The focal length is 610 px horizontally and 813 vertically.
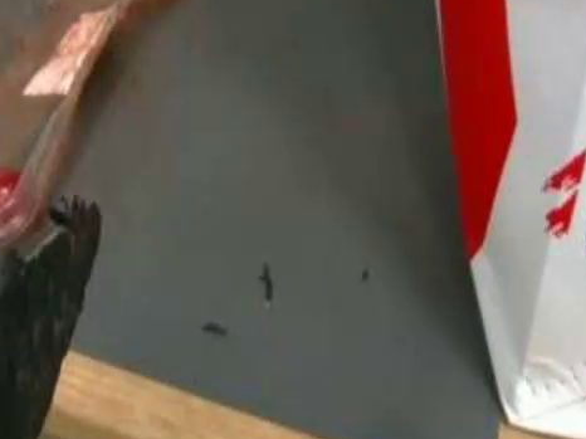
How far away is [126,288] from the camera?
0.849 feet

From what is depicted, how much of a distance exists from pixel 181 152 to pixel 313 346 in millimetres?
107

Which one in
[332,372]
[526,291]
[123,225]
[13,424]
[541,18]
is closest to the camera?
[13,424]

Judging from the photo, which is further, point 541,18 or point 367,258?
point 367,258

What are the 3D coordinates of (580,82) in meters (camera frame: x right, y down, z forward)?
(0.072, -0.026, 0.152)

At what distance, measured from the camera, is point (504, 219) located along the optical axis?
195mm

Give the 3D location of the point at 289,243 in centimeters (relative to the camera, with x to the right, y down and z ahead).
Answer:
(-0.1, 0.8, 26.5)

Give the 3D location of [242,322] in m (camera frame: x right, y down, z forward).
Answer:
(-0.020, 0.031, 0.245)

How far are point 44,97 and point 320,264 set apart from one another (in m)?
0.165

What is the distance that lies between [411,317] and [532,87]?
9.4cm

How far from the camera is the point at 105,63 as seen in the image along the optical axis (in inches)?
13.44

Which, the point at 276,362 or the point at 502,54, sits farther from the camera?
the point at 276,362

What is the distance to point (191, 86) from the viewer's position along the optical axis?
12.84 inches

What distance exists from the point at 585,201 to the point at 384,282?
0.318 ft

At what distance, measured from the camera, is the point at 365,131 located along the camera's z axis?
29.8cm

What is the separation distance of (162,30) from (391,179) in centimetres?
15.7

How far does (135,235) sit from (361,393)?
4.53 inches

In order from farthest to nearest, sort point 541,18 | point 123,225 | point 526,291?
point 123,225 > point 526,291 > point 541,18

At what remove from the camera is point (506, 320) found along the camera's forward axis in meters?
0.211

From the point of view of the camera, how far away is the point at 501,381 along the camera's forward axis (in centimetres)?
21.5

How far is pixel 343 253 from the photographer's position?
0.853ft

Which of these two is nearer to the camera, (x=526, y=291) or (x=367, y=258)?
(x=526, y=291)

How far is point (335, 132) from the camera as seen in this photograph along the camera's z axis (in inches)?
11.78
